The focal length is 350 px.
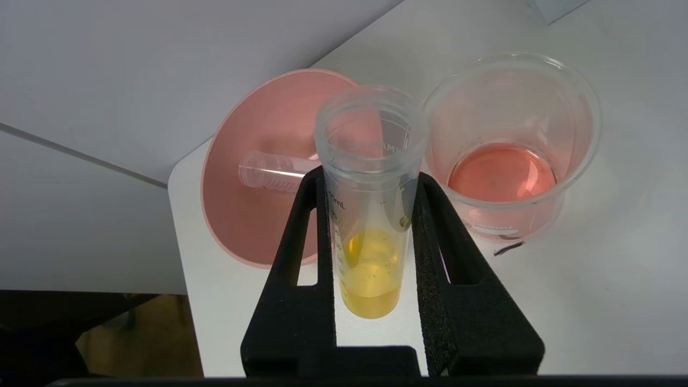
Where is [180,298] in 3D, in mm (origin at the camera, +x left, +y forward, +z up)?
(624, 1348, -420)

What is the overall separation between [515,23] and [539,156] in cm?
12.1

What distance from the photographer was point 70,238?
471 mm

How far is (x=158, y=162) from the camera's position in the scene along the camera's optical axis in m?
0.388

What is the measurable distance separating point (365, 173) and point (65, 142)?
1.124ft

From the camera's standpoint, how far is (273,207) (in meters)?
0.308

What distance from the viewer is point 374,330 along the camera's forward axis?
10.40 inches

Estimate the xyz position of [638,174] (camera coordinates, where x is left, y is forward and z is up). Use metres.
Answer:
(-0.193, 0.222, 0.010)

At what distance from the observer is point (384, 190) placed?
106mm

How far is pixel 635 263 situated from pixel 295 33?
31.6cm

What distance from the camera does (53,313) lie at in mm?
761

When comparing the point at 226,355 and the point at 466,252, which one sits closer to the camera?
the point at 466,252

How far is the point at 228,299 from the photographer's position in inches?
12.82

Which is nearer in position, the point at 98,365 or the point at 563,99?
the point at 563,99

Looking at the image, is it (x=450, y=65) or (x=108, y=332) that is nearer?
(x=450, y=65)

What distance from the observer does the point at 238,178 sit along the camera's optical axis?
0.971 feet

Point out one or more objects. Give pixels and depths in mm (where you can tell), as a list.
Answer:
- empty clear tube (269, 171)
- pink bowl (247, 226): 281 mm
- beaker (583, 128)

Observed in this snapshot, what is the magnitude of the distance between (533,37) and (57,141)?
423mm
